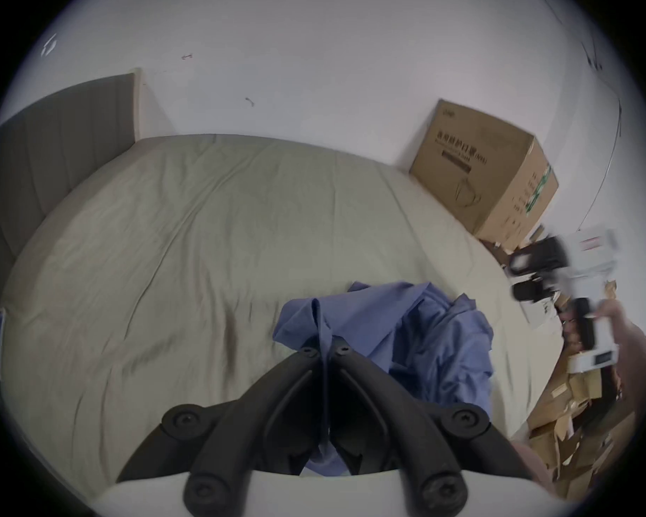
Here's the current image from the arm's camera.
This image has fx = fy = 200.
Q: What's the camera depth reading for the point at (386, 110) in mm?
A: 792mm
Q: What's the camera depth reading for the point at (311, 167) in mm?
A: 618mm
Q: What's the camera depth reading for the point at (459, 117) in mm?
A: 661mm
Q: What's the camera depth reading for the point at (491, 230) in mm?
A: 649mm
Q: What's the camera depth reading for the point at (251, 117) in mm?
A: 719mm
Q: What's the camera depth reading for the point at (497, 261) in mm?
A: 588mm
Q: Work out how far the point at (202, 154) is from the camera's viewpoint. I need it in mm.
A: 519mm
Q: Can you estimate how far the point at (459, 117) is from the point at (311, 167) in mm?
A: 801mm
